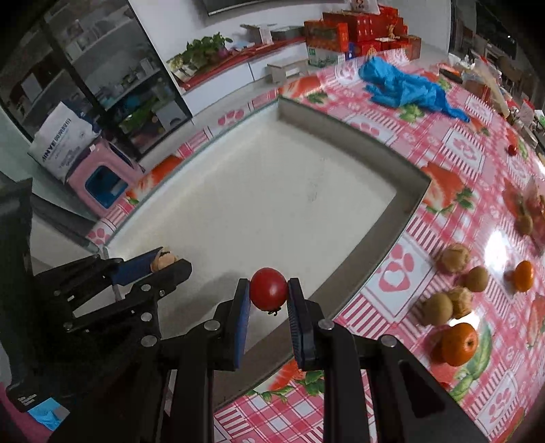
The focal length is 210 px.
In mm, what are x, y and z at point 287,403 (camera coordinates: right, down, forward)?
(16, 136, 127)

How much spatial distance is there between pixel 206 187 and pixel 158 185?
0.184 ft

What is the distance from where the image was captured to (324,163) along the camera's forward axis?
0.210 m

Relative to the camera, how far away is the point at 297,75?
50.61 inches

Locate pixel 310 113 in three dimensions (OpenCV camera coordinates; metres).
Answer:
(0.051, -0.140, 0.213)

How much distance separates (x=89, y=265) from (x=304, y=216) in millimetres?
194

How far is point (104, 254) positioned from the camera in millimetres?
184

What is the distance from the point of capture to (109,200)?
92.1cm

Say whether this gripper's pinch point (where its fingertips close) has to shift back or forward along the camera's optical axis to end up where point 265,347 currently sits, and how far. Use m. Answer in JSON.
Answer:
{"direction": "forward", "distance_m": 0.020}

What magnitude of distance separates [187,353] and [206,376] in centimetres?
1.2

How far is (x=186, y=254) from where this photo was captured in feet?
0.654

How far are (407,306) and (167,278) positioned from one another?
0.620ft

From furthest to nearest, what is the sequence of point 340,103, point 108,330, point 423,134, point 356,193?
1. point 340,103
2. point 423,134
3. point 356,193
4. point 108,330

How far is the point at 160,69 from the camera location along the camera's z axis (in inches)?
33.62

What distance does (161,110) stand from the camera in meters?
1.078

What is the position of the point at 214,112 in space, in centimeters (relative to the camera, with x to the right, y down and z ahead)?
(-38.1, -86.9, 129.4)

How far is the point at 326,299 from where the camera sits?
0.508 feet

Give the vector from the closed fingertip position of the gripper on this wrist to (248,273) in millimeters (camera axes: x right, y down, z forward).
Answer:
(-17, -2, 48)

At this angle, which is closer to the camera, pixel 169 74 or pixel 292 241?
pixel 292 241

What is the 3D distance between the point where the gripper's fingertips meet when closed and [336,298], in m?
0.060

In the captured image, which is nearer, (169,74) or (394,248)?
(394,248)

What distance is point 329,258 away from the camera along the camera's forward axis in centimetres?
16.8

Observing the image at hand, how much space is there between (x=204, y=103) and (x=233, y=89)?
0.246 metres

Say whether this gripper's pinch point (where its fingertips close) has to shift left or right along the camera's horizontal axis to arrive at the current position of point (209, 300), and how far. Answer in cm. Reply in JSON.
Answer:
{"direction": "left", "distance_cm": 5.2}

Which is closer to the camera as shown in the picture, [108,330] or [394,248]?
[108,330]

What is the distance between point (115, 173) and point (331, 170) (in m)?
1.092

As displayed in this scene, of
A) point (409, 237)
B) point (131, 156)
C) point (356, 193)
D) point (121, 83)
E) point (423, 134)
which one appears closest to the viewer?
point (409, 237)
